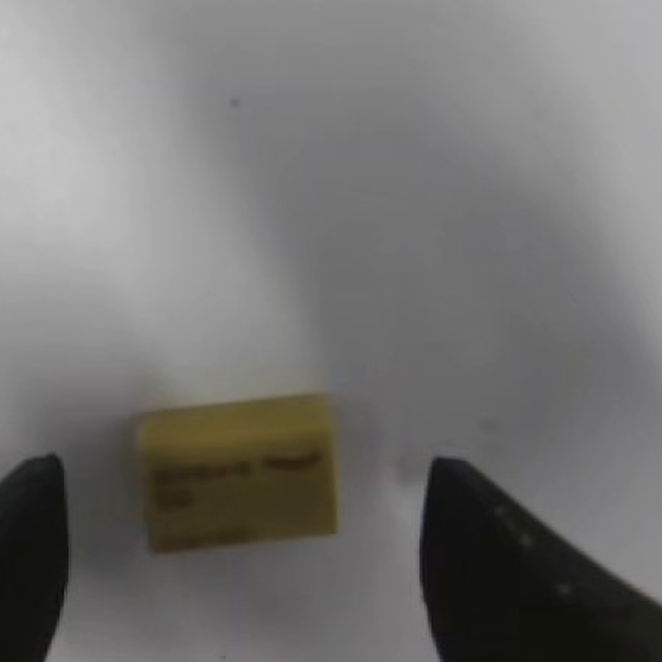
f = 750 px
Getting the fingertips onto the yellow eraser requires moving 0.0 centimetres to the left, 0.8 centimetres up and 0.5 centimetres forward.
